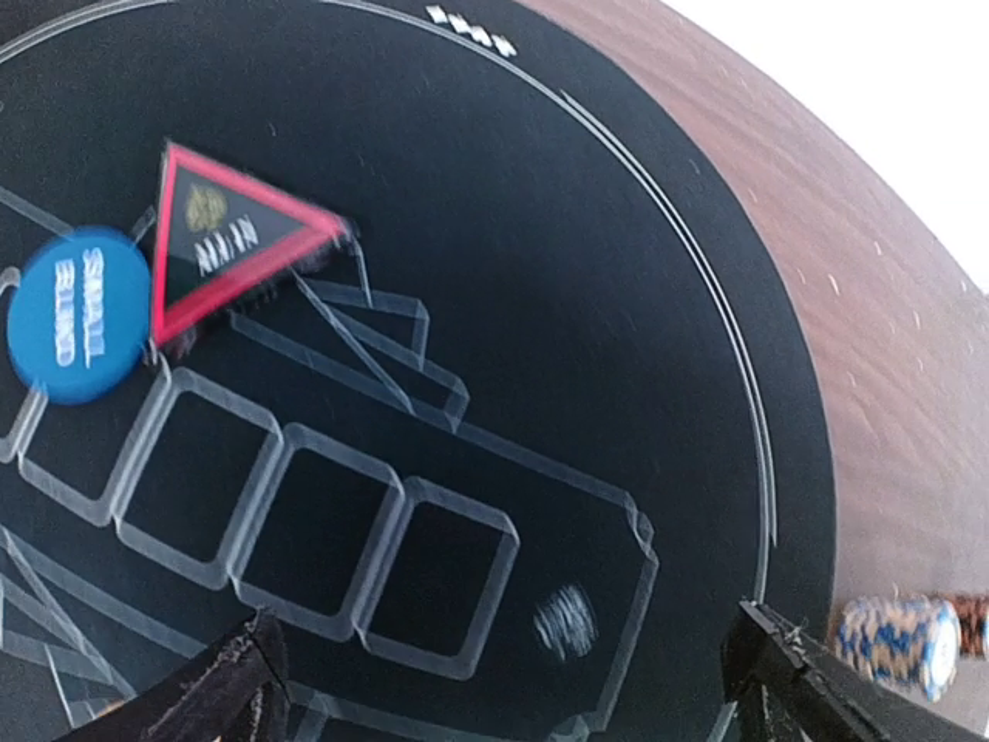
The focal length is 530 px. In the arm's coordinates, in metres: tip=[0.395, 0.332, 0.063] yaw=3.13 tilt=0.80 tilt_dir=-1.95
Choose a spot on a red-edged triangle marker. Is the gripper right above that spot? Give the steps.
Red-edged triangle marker: pixel (235, 232)
Spot straight below the gripper: (454, 616)
Gap right in the picture ≈ -0.067 m
Gap up in the picture ≈ 0.099 m
Picture right, in the arm's axes = (cos(yaw), sin(yaw)) = (cos(3.13), sin(3.13)) = (-1.000, 0.012)
Picture up, in the arm's axes = (-sin(yaw), cos(yaw)) = (-0.012, -1.000)
Move = gap right * picture right + gap up * picture up = -0.067 * (-1.000, 0.012) + 0.099 * (-0.012, -1.000) = (0.066, -0.100) m
Goal = tip + move = (0.395, 0.332) + (0.066, -0.100) = (0.461, 0.232) m
Length of the move = sqrt(0.066^2 + (-0.100)^2) = 0.120 m
Lined up (within 0.02 m)? 0.120 >= 0.02, so no
